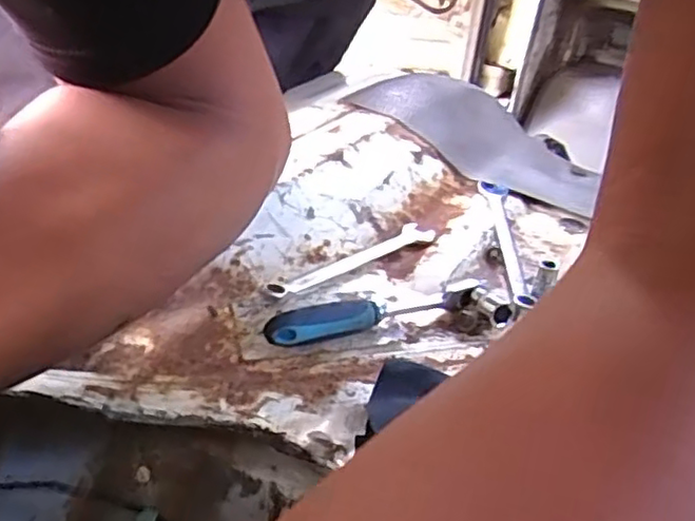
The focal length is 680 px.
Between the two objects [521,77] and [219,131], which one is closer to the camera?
[219,131]

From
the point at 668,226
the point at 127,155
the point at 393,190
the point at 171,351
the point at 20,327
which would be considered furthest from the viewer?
the point at 393,190

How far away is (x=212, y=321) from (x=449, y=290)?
0.136m

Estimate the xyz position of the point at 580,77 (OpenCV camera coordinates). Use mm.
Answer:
(406, -319, 1186)

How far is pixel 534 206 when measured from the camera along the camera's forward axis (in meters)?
0.520

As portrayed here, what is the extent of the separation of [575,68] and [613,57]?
0.096 meters

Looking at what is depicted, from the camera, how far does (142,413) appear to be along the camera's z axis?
0.968 ft

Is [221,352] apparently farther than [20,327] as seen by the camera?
Yes

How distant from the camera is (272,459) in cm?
30.5

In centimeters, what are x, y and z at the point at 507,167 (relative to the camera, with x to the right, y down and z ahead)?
(13.7, -7.9, 58.1)

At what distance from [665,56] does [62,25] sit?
222 millimetres

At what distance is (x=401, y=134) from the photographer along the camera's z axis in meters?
0.542

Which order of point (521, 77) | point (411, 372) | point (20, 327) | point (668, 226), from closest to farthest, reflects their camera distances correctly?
point (668, 226) → point (20, 327) → point (411, 372) → point (521, 77)

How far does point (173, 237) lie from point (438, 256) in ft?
0.667

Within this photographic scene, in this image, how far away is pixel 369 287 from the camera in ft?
1.372

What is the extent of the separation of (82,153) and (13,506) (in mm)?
182

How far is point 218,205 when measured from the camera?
1.038ft

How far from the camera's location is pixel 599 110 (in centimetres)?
113.9

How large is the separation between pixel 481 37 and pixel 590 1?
19.8 centimetres

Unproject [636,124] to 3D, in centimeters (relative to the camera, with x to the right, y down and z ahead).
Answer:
(6.8, -3.2, 16.0)

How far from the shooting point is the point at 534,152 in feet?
1.989

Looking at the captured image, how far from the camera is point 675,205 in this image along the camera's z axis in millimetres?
141

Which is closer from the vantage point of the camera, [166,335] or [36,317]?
[36,317]
